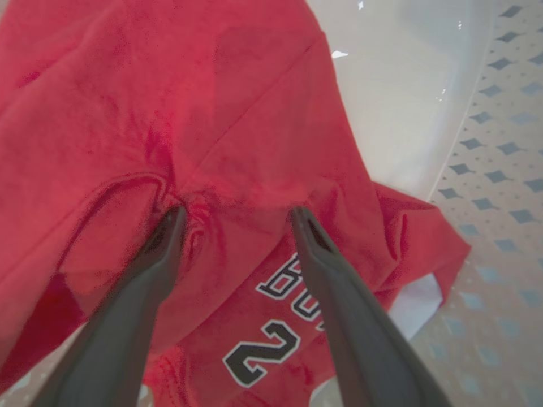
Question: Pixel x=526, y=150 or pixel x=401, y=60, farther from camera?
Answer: pixel x=401, y=60

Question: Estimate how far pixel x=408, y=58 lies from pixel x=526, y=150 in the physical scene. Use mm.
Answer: 75

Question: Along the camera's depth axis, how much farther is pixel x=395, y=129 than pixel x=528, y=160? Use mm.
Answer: 53

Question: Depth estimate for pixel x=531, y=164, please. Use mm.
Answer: 98

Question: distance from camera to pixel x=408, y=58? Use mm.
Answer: 145

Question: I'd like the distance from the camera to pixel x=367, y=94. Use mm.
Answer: 150

